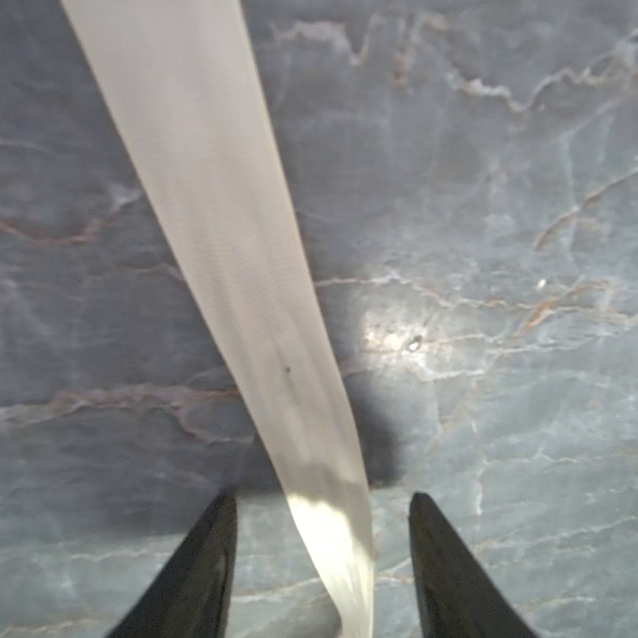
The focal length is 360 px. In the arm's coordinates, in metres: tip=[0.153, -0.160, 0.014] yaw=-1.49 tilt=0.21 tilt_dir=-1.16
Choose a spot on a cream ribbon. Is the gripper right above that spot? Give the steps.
Cream ribbon: at (168, 51)
Spot straight below the gripper: (308, 502)
Error right in the picture ≈ -0.022 m
Error up in the picture ≈ 0.097 m
Picture right, in the arm's axes = (cos(yaw), sin(yaw)) = (cos(-1.49), sin(-1.49)) = (0.081, -0.997)
Picture up, in the arm's axes = (-sin(yaw), cos(yaw)) = (0.997, 0.081)
Move = error right × picture right + error up × picture up = -0.022 × (0.081, -0.997) + 0.097 × (0.997, 0.081) = (0.095, 0.030) m
Target = tip + move = (0.153, -0.160) + (0.095, 0.030) = (0.248, -0.130) m
Length of the move = √(0.095² + 0.030²) = 0.100 m
Lined up (within 0.02 m)? 0.100 ≥ 0.02, so no
